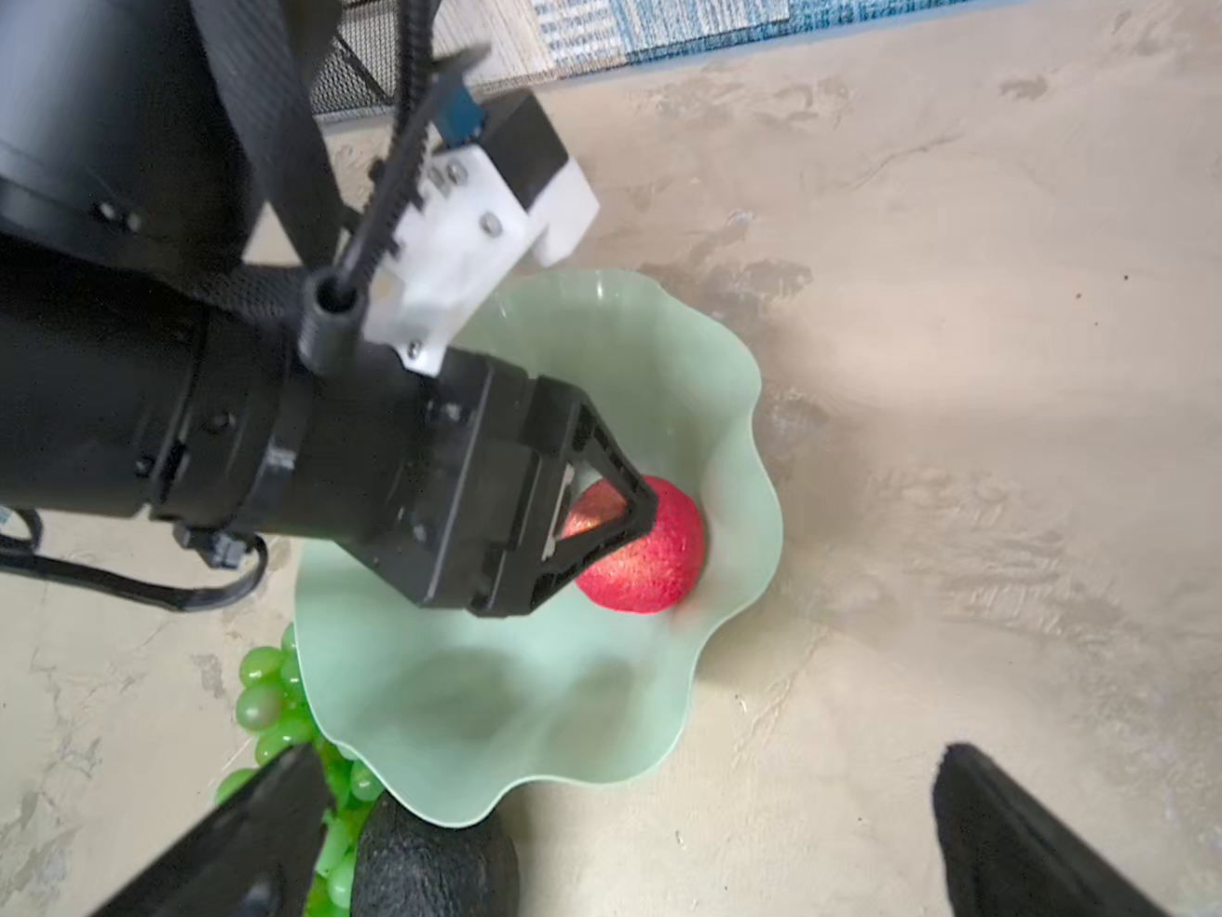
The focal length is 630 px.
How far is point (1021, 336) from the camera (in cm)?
28.6
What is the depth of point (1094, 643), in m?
0.227
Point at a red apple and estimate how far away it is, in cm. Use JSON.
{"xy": [643, 580], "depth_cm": 25.7}
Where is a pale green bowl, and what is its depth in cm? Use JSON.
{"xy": [468, 707], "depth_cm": 27.6}
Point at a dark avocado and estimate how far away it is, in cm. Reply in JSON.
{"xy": [438, 882], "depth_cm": 22.3}
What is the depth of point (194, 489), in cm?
14.6
